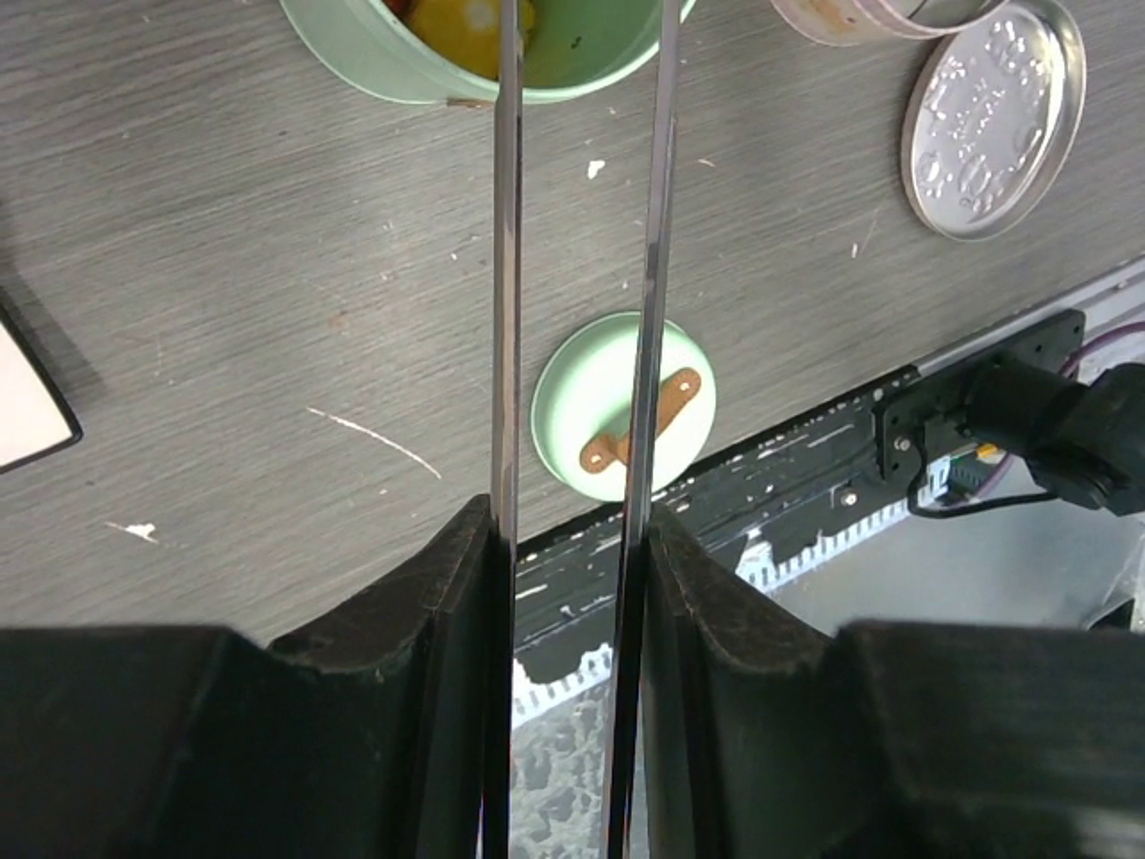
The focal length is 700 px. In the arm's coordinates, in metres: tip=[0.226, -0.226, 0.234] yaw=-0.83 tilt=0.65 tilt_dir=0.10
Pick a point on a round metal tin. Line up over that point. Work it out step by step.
Round metal tin: at (999, 93)
Going straight down, the gripper lands at: (379, 312)
Offset right in the image ≈ 0.380 m
Offset up in the image ≈ 0.112 m
Image right, in the arm's axes = (cos(yaw), sin(yaw)) = (cos(-0.83), sin(-0.83)) = (0.675, -0.738)
Image up, in the arm's axes = (-sin(yaw), cos(yaw)) = (0.738, 0.675)
Move = offset right × image right + offset up × image up = 0.380 × (0.675, -0.738) + 0.112 × (0.738, 0.675) = (0.339, -0.205) m
New position = tip + move = (0.226, -0.226) + (0.339, -0.205) = (0.565, -0.431) m
Distance to move = √(0.339² + (-0.205)²) = 0.396 m
Lined up to begin with (within 0.02 m)? 0.396 ≥ 0.02, so no
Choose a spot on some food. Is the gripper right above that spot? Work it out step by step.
Food: at (458, 27)
Going straight down, the gripper lands at: (379, 312)
Offset right in the image ≈ 0.036 m
Offset up in the image ≈ 0.120 m
Image right, in the arm's axes = (cos(yaw), sin(yaw)) = (cos(-0.83), sin(-0.83)) = (0.675, -0.738)
Image up, in the arm's axes = (-sin(yaw), cos(yaw)) = (0.738, 0.675)
Move = offset right × image right + offset up × image up = 0.036 × (0.675, -0.738) + 0.120 × (0.738, 0.675) = (0.113, 0.054) m
New position = tip + move = (0.226, -0.226) + (0.113, 0.054) = (0.339, -0.172) m
Distance to move = √(0.113² + 0.054²) = 0.125 m
Lined up (within 0.02 m)? 0.125 ≥ 0.02, so no
